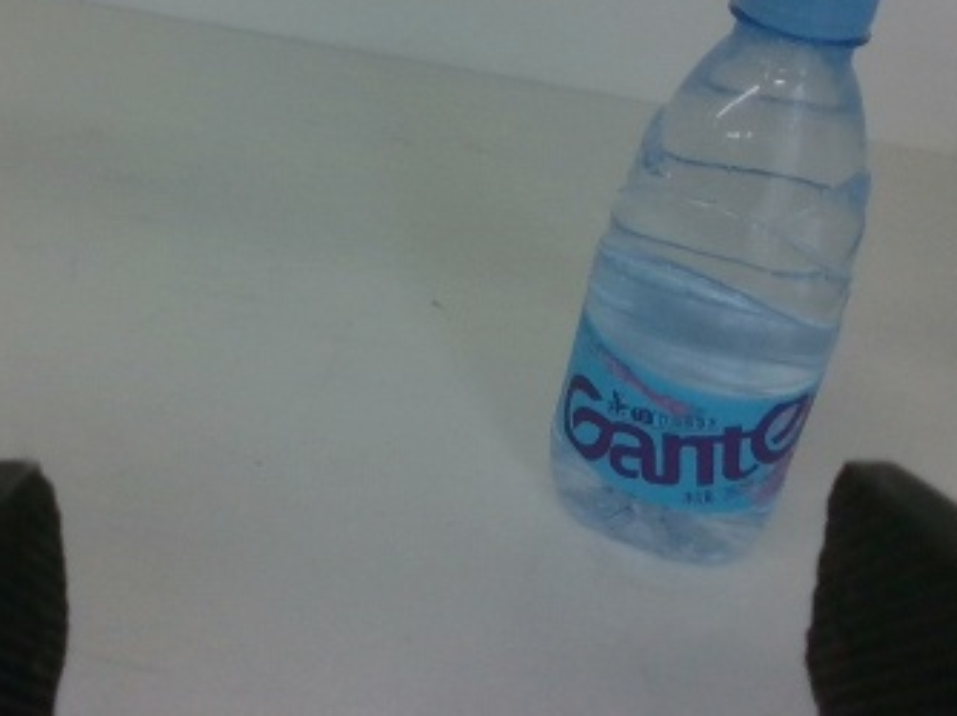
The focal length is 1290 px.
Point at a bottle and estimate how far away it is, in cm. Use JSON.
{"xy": [720, 270], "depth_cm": 31.6}
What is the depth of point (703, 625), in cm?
33.9
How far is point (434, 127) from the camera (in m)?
0.59
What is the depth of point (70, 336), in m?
0.41
